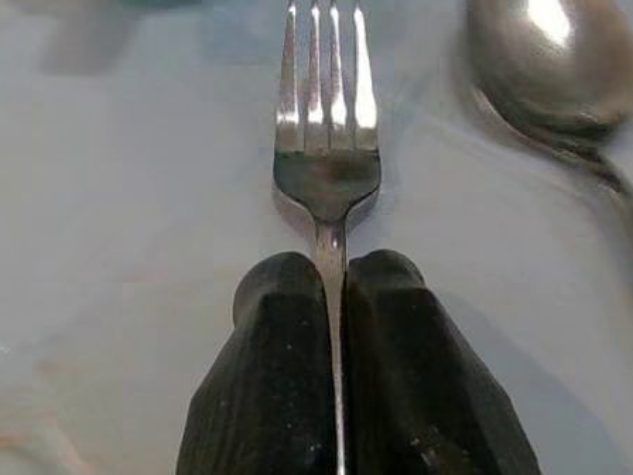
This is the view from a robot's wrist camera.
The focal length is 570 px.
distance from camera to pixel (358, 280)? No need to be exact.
10 cm.
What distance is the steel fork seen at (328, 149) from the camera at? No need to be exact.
13 cm.
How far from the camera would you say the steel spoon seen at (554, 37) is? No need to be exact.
12 cm.
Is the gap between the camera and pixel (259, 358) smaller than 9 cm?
Yep.
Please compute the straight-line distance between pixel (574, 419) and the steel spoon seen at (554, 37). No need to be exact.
8 cm.
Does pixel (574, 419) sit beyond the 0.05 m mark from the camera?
Yep.
